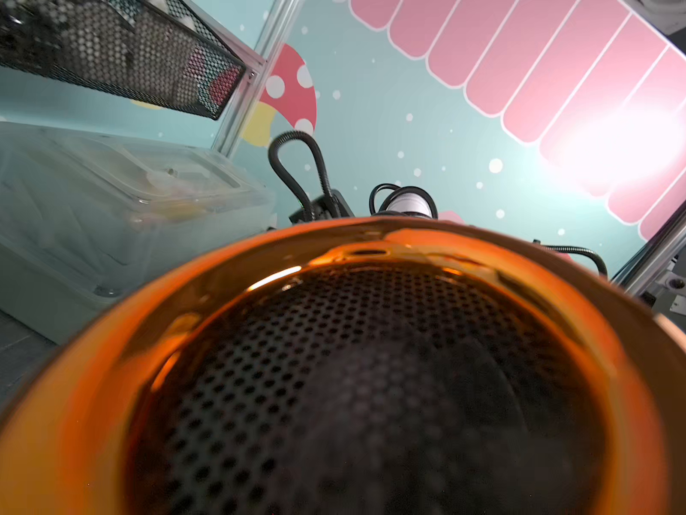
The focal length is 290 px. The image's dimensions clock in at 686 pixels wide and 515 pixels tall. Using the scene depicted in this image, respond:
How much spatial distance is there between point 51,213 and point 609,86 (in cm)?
96.6

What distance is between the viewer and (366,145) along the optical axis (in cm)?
68.8

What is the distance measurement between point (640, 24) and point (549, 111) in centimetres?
22.3

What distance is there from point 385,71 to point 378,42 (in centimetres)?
5.9

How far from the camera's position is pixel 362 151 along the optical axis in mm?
694

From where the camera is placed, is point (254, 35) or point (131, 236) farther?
point (254, 35)

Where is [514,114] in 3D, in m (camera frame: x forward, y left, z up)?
(0.603, -0.388, 0.302)

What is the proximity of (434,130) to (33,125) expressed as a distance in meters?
0.650

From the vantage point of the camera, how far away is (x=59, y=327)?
39.6 centimetres

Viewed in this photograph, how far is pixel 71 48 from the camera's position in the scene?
0.232 m

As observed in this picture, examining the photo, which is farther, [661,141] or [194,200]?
[661,141]

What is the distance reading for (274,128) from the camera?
2.377 feet

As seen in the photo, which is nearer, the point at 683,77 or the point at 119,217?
the point at 119,217

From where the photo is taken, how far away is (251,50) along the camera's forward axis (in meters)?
0.630

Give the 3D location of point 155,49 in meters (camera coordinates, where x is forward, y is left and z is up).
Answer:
(0.280, 0.170, 0.179)

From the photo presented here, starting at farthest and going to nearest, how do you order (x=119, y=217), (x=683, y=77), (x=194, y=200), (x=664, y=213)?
(x=664, y=213) → (x=683, y=77) → (x=194, y=200) → (x=119, y=217)

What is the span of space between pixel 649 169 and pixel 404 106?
1.880 ft

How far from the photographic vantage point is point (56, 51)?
22.6 cm

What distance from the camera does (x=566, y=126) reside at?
58.6 cm

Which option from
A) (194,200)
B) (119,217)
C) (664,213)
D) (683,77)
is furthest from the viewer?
(664,213)

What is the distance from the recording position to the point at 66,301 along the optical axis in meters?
0.378

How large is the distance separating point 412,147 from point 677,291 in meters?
0.701

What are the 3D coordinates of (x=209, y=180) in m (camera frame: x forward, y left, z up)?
(0.550, 0.239, 0.132)
